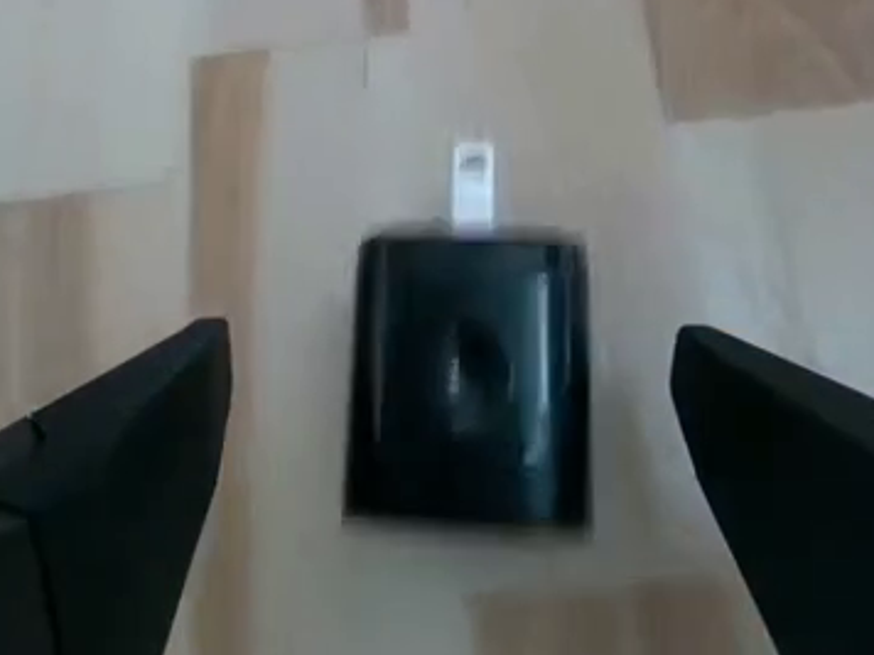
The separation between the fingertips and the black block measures 8 millimetres.
